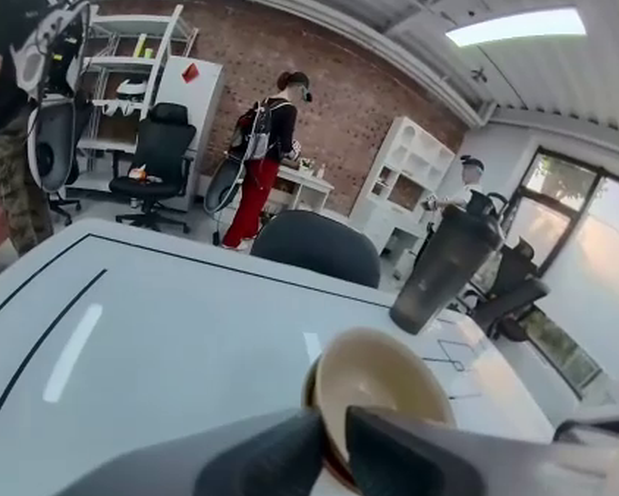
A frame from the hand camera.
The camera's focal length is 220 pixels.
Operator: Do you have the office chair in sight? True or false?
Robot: True.
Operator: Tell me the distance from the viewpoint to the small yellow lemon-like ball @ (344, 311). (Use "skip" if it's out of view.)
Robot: skip
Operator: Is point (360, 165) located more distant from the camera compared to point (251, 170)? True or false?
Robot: True.
